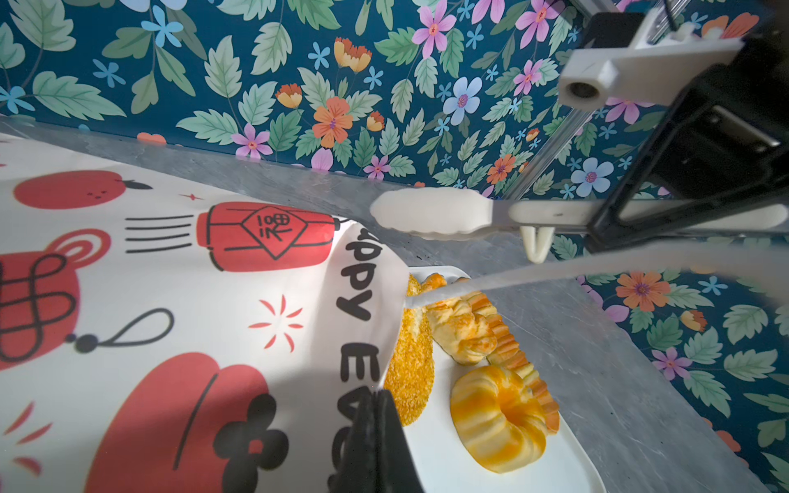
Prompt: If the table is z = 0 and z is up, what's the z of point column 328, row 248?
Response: Measured up from the table, point column 328, row 248 is at 15.9cm.

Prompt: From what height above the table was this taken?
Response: The lens's height over the table is 26.0cm.

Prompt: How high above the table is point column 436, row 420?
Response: Relative to the table, the height of point column 436, row 420 is 0.0cm.

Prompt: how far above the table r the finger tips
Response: The fingertips are 16.8cm off the table.

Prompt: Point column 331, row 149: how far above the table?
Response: Measured up from the table, point column 331, row 149 is at 2.4cm.

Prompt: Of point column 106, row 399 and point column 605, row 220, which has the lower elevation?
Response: The one that's lower is point column 106, row 399.

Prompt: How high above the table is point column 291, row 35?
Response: Relative to the table, the height of point column 291, row 35 is 16.5cm.

